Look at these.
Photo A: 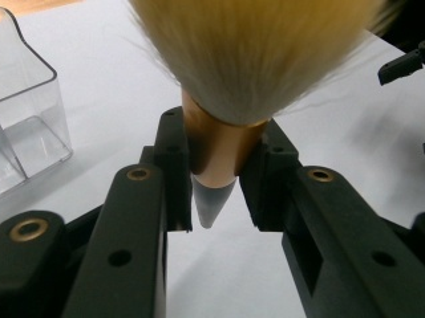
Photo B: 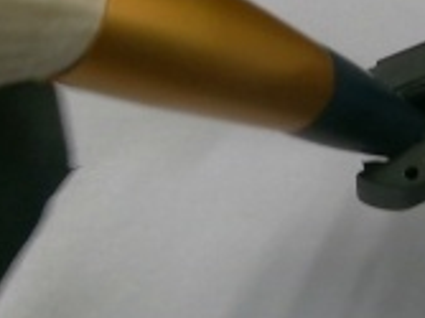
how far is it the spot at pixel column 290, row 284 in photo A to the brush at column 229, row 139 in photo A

~186 millimeters.

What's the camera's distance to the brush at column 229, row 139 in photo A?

~87 millimeters.

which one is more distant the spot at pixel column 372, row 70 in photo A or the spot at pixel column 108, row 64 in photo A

The spot at pixel column 372, row 70 in photo A.

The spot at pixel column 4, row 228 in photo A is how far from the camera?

~59 millimeters.

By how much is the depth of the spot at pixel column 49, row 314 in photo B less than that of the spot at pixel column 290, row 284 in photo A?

58 millimeters.

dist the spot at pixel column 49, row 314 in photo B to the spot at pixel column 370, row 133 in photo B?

~113 millimeters.

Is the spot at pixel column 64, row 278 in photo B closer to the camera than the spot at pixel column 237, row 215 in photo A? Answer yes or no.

Yes.

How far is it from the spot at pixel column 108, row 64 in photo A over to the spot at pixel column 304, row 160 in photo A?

~240 millimeters.

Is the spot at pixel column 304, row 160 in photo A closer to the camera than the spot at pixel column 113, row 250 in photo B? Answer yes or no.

No.

